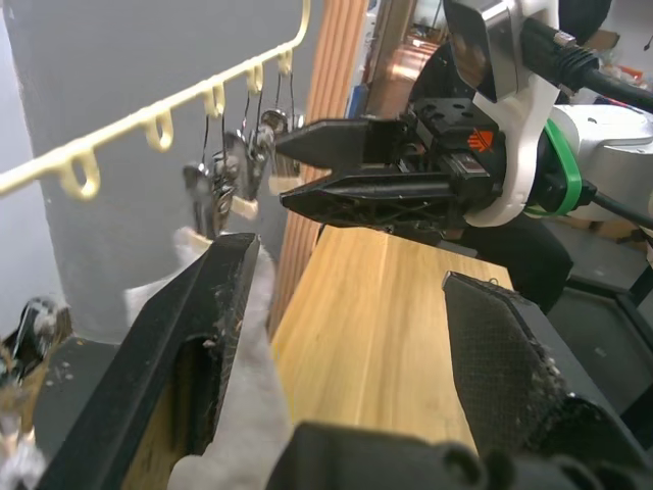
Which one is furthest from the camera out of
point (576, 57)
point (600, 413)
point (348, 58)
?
point (348, 58)

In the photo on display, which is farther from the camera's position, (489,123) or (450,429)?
(450,429)

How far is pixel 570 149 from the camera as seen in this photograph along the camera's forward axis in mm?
199

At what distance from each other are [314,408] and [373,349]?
0.328 feet

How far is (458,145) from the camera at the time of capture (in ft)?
0.580

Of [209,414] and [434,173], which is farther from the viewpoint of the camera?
[434,173]

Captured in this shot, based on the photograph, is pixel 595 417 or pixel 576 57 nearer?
pixel 595 417

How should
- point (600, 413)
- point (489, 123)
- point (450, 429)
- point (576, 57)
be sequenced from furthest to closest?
point (450, 429) → point (489, 123) → point (576, 57) → point (600, 413)

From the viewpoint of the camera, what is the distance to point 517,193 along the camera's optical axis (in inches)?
7.11

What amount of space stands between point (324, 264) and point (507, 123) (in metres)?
0.434

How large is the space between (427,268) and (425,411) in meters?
0.248

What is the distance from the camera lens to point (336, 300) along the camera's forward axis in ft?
1.722

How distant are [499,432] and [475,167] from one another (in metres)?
0.122

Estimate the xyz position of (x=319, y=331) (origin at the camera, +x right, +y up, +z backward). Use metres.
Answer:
(-0.007, -0.101, -0.474)

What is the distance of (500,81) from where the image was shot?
156 millimetres

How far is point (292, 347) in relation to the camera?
45.1 centimetres

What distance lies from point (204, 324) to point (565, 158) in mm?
188

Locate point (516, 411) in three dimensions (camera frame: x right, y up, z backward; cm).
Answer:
(3.3, -2.9, -6.8)

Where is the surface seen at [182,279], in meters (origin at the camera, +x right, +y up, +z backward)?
(-0.026, -0.006, -0.073)

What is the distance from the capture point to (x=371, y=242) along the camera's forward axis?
2.132 feet

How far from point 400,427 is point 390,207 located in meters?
0.274

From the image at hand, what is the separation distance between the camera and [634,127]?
0.210 metres

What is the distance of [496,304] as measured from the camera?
0.080 metres
